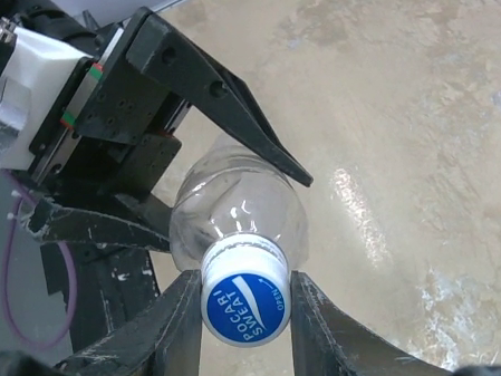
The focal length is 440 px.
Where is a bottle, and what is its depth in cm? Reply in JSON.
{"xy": [239, 221], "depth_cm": 16.9}
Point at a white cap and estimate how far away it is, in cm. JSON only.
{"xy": [244, 268], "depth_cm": 13.3}
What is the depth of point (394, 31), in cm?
52.0
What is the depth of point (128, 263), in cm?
49.7
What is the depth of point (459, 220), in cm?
43.0
